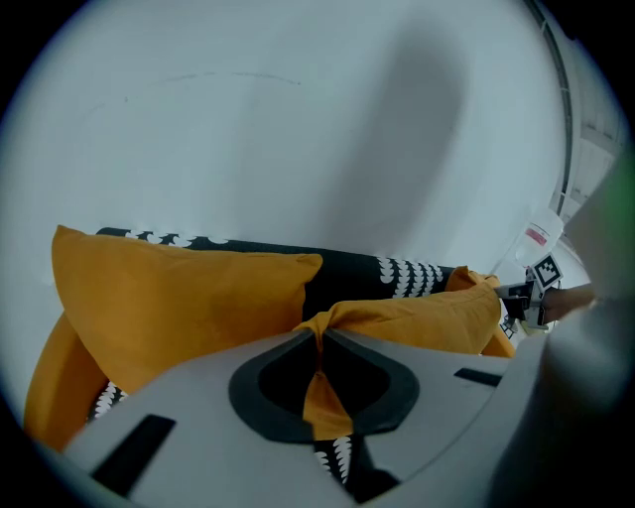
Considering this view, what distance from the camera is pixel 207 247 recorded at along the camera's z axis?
24.4 centimetres

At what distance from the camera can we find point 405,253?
405 mm

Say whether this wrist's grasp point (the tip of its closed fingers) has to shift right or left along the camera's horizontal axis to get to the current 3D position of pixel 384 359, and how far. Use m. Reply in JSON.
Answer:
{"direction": "right", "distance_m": 0.025}

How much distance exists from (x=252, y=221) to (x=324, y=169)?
16.5cm

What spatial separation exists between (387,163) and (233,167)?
0.28 meters

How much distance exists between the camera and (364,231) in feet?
1.09

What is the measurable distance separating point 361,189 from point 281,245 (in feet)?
0.65

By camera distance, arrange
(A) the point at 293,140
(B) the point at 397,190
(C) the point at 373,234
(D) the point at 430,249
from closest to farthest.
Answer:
(A) the point at 293,140 < (B) the point at 397,190 < (C) the point at 373,234 < (D) the point at 430,249

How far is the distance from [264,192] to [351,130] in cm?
18.7

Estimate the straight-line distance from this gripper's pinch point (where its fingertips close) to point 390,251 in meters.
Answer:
0.34

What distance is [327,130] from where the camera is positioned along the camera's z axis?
0.671ft

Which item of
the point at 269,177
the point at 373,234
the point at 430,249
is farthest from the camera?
the point at 430,249

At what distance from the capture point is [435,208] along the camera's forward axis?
33.0 centimetres

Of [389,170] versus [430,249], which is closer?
[389,170]

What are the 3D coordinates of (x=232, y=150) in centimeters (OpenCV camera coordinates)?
(-13.3, -16.7, 19.5)

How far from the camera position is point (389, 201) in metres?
0.30

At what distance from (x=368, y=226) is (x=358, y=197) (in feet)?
0.25

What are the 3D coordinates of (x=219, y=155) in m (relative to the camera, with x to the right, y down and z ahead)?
(-0.156, -0.161, 0.194)

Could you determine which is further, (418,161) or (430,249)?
(430,249)

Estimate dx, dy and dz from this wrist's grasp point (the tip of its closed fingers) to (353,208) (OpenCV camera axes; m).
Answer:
(0.071, -0.147, 0.187)

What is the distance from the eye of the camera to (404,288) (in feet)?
1.25

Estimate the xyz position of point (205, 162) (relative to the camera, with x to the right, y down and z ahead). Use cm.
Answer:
(-18.2, -15.3, 19.3)

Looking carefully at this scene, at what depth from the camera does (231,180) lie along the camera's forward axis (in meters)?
0.22

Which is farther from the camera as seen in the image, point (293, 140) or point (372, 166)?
point (372, 166)

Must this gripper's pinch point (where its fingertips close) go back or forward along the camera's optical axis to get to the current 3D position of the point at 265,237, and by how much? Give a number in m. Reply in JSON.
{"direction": "forward", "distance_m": 0.186}

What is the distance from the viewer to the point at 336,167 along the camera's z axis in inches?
9.57

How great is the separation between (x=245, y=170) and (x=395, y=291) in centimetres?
44.0
